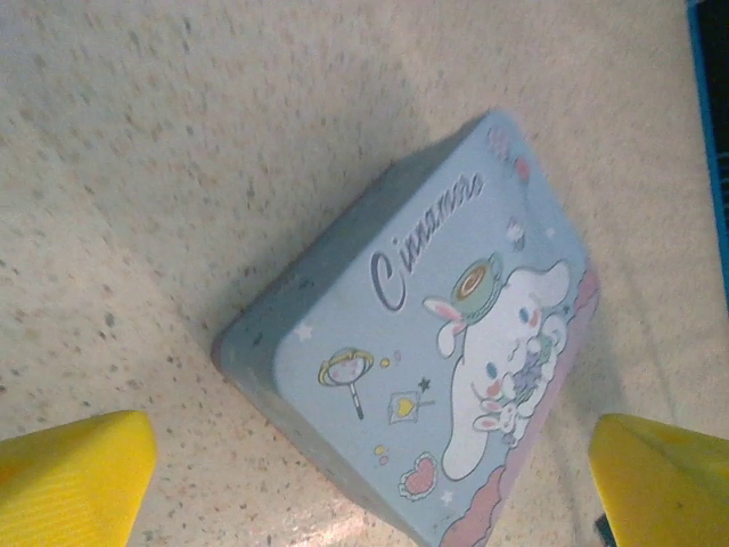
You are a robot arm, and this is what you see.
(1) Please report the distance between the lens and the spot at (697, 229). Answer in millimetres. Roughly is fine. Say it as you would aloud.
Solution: five hundred fifty-one millimetres
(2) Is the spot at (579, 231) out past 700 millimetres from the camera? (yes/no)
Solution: no
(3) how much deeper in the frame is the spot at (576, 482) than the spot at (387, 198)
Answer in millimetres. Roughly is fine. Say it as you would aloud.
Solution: one hundred forty-three millimetres
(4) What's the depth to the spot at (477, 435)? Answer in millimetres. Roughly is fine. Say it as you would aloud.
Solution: one hundred eighty-seven millimetres
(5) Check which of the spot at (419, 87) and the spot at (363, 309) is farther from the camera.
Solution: the spot at (419, 87)
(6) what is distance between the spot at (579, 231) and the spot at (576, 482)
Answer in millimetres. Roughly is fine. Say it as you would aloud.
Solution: two hundred eight millimetres
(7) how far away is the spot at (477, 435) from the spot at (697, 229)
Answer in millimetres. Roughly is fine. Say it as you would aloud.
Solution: five hundred thirty-four millimetres
